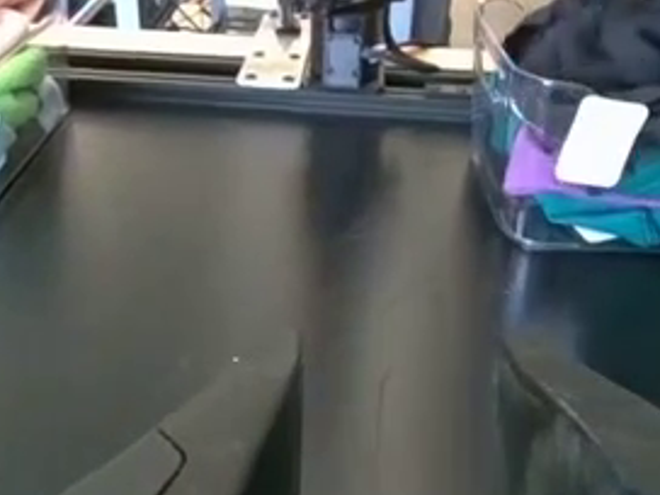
### Which is nearer in depth, the surface at (x=462, y=163) or the surface at (x=163, y=338)?
surface at (x=163, y=338)

### Which is nearer in depth, the surface at (x=64, y=311) or the surface at (x=86, y=226)?
surface at (x=64, y=311)

### Which is nearer in depth, the surface at (x=30, y=37) or the surface at (x=513, y=69)?
surface at (x=513, y=69)

### What is the distance between the camera and the surface at (x=428, y=105), in centimetres?
61.8

